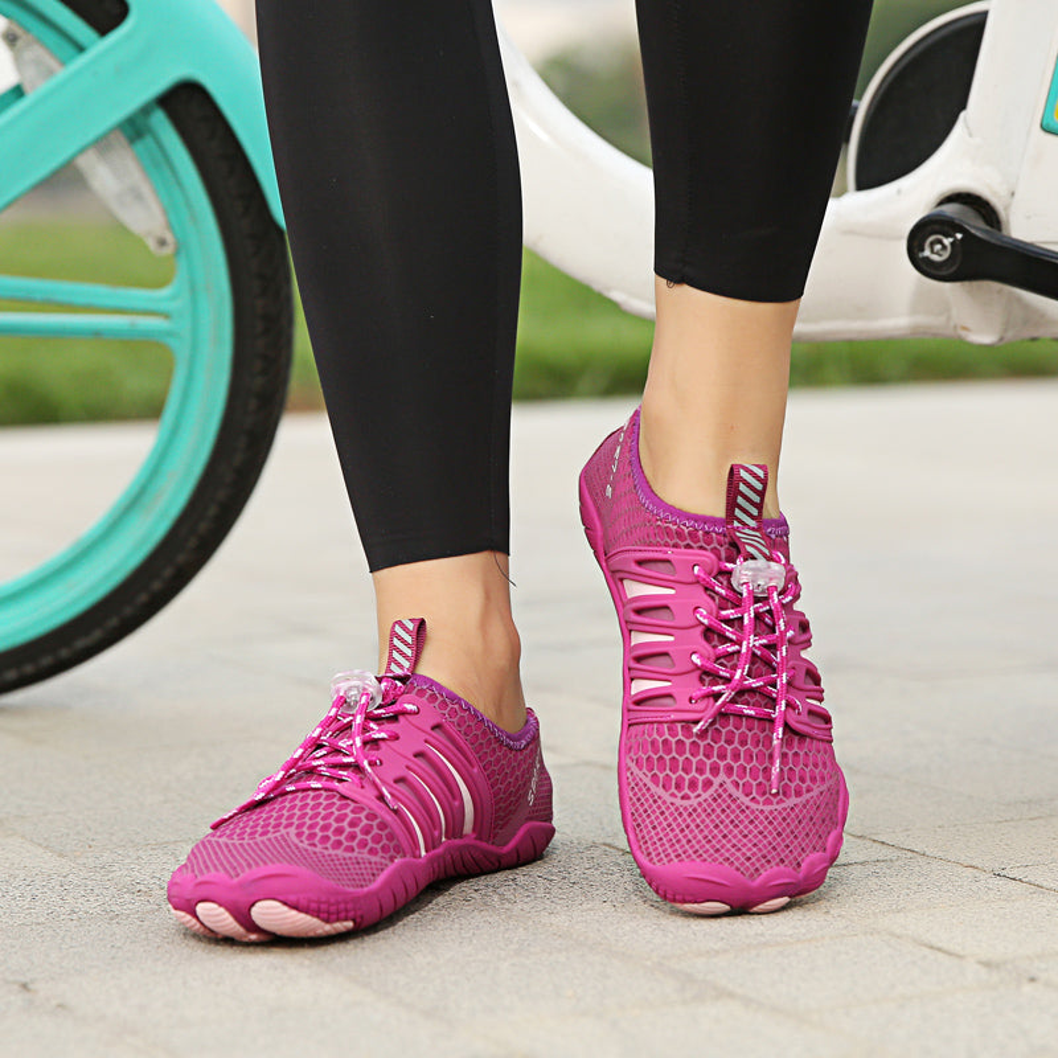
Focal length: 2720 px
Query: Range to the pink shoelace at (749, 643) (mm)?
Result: 1203 millimetres
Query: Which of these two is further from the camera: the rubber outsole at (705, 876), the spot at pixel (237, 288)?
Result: The spot at pixel (237, 288)
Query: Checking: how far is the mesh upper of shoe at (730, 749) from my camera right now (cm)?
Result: 120.0 centimetres
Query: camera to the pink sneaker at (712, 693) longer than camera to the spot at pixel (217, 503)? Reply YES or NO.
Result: NO
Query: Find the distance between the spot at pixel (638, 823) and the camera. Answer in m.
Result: 1.207 metres
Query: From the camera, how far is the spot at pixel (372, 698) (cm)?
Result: 122.0 centimetres
